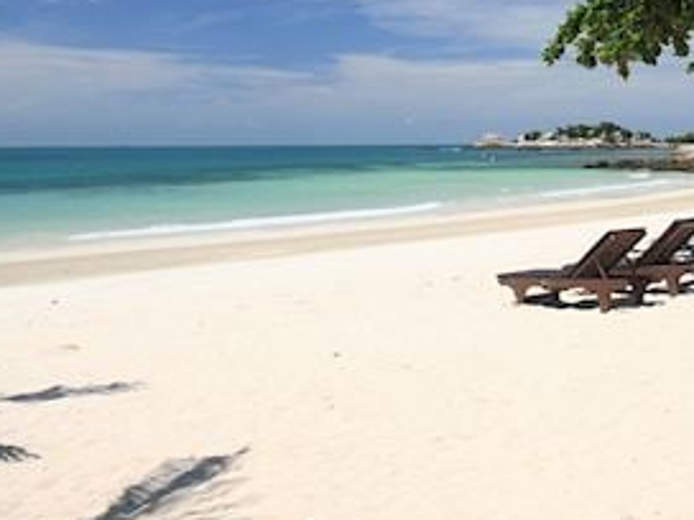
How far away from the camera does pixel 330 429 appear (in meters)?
5.67

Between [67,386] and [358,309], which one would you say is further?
[358,309]

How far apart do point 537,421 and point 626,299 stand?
168 inches

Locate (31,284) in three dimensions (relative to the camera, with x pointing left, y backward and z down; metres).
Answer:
(4.18, -15.67, 0.34)

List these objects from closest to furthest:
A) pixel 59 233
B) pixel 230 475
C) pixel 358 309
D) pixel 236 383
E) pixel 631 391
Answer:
pixel 230 475 < pixel 631 391 < pixel 236 383 < pixel 358 309 < pixel 59 233

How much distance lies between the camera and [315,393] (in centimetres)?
658

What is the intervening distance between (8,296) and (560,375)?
349 inches

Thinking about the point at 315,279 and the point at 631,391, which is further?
the point at 315,279

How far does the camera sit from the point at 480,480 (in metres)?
4.55

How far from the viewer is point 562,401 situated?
583cm

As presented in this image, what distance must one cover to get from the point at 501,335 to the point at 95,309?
500 cm

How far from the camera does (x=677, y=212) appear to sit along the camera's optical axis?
27.5 meters

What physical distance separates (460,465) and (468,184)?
45.5m

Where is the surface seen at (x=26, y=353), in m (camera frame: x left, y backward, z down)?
(2.43, -8.95, 0.73)

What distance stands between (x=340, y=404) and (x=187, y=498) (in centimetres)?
167

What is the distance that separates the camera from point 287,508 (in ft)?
14.5

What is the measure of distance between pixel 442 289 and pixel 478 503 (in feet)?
23.9

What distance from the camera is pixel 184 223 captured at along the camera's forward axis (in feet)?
100.0

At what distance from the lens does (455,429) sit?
5.44 meters

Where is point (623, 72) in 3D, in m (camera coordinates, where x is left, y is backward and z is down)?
(-3.63, -14.02, -2.46)

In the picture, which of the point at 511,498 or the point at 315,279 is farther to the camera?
the point at 315,279

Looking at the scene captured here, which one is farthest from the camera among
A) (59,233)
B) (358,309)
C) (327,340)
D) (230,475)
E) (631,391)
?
(59,233)

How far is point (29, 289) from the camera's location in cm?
1471
